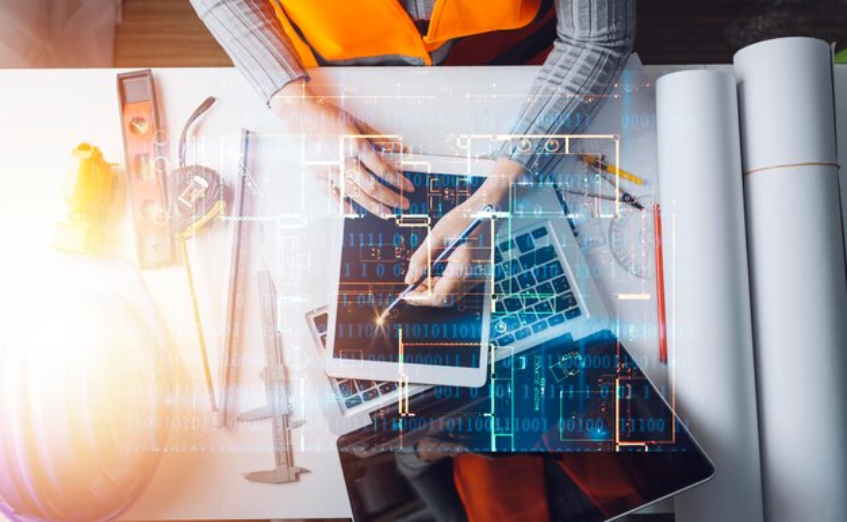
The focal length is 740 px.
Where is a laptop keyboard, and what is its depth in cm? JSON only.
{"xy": [513, 309], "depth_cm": 77.9}
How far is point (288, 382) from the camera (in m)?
0.81
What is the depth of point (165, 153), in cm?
83.1
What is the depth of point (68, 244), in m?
0.81
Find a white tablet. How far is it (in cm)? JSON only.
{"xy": [383, 280], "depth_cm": 78.7}
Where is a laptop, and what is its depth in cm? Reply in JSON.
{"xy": [518, 402], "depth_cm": 77.6}
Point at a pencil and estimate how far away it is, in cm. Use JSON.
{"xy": [660, 284], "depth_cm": 79.6}
